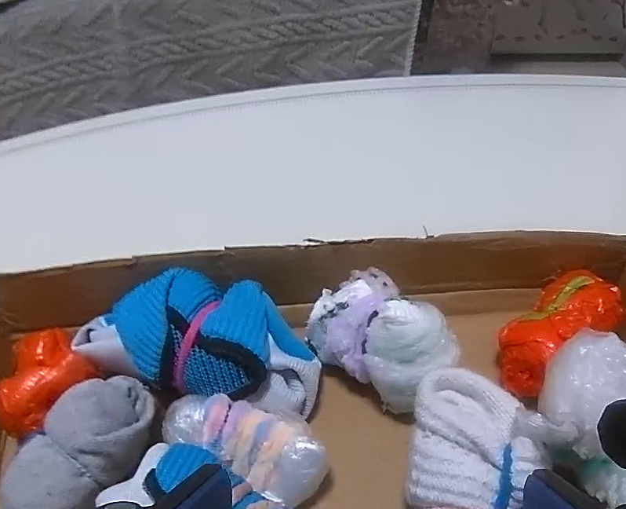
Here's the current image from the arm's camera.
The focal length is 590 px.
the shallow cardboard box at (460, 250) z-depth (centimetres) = 25.8
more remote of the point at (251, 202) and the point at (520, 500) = point at (251, 202)
